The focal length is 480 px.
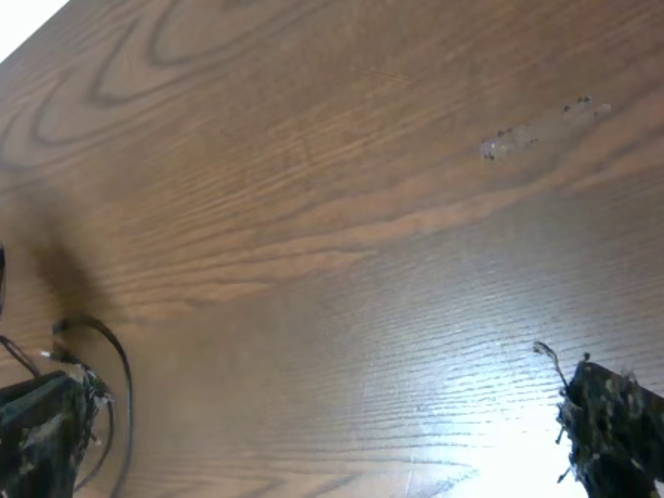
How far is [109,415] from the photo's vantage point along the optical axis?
55.3cm

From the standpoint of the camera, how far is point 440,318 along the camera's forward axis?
1.215 ft

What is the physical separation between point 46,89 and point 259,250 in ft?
1.054

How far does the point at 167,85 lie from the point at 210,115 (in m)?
0.059

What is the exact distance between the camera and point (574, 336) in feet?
1.094

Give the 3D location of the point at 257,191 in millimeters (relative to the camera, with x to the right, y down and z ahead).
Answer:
(-66, -51, 422)

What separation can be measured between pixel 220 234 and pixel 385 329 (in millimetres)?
175

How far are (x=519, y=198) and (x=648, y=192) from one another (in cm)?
7.4

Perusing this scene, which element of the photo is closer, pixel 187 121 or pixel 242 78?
pixel 242 78

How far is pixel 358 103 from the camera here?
37.1cm

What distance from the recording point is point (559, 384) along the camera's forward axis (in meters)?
0.342

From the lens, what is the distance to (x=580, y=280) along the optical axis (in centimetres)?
32.6

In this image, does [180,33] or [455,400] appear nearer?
[455,400]

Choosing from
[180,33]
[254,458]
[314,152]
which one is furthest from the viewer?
[254,458]

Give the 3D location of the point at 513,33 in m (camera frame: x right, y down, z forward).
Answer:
(0.120, -0.143, 0.320)

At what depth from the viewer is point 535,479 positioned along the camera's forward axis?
1.177ft

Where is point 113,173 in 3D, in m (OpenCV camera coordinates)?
(-0.229, -0.079, 0.493)

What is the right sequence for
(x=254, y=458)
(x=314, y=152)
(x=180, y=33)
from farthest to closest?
(x=254, y=458), (x=180, y=33), (x=314, y=152)

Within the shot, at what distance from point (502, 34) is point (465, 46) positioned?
0.024m

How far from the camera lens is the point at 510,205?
1.107 feet

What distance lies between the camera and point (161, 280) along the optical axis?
0.486m

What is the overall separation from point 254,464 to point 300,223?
24.5 centimetres

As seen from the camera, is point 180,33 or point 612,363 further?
point 180,33
